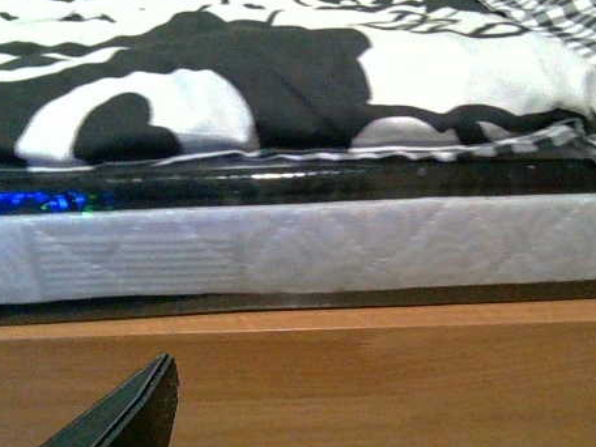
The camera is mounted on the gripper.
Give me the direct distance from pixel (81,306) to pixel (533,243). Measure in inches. 10.3 inches
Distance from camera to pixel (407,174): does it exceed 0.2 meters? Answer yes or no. Yes
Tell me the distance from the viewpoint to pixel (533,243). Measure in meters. 0.292 meters
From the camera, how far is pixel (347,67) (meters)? 0.298 meters
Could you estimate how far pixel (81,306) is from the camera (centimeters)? 30.1 centimeters
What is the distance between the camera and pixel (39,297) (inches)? 11.8 inches
